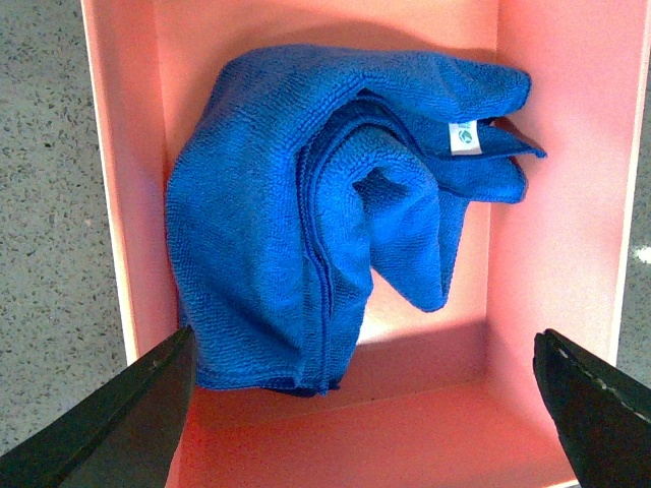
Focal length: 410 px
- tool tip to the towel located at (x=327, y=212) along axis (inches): 4.3
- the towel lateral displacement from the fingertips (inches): left 0.3
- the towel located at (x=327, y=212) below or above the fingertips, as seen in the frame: above
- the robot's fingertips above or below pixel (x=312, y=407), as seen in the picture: above
